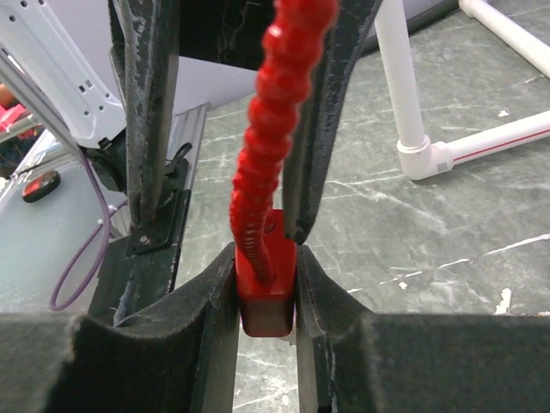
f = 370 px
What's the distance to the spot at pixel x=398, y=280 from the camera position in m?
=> Estimated at 0.343 metres.
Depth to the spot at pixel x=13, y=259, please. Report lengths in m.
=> It's 0.657 metres away.
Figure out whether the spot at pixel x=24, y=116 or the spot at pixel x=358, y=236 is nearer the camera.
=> Looks like the spot at pixel x=358, y=236.
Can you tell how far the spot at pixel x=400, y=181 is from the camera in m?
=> Estimated at 0.427 metres.
